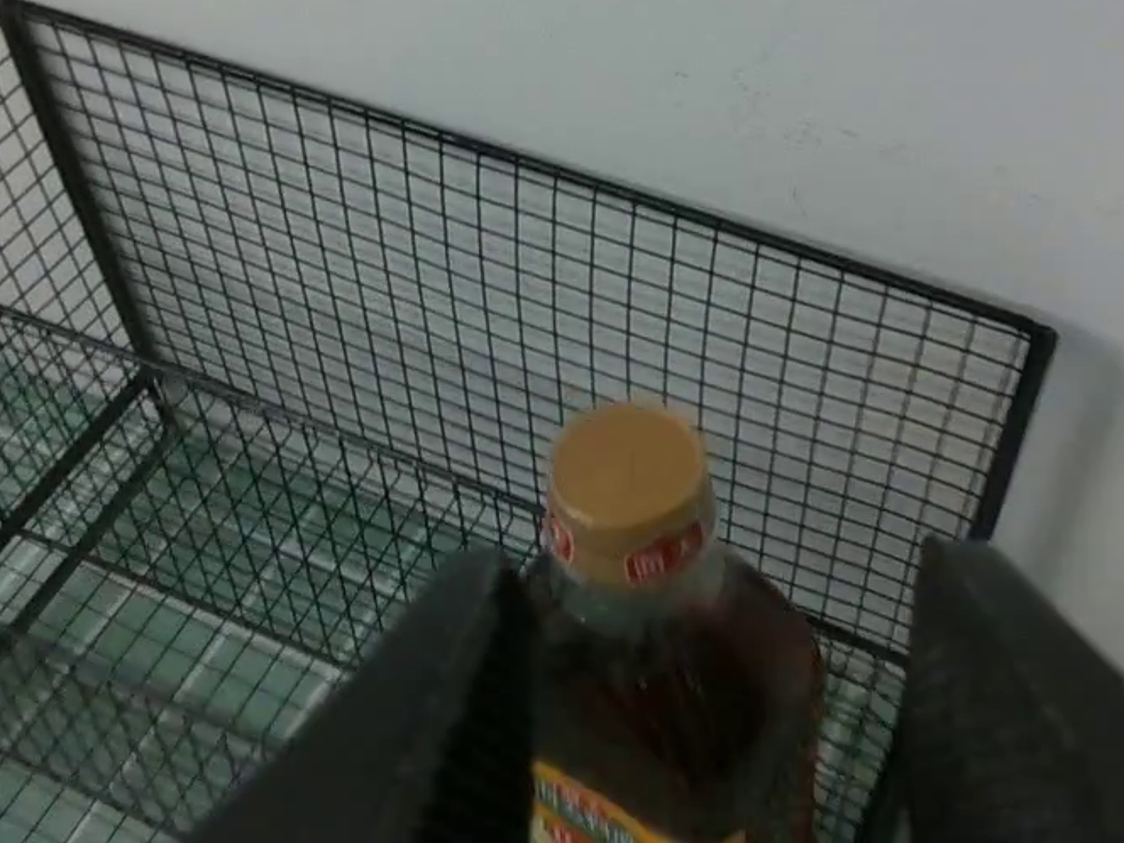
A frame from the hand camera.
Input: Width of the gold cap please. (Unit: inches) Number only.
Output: 1.2
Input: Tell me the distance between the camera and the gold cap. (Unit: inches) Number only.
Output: 11.6
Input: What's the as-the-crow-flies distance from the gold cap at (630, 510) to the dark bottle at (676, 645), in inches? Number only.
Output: 1.7
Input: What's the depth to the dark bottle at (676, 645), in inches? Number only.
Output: 12.7
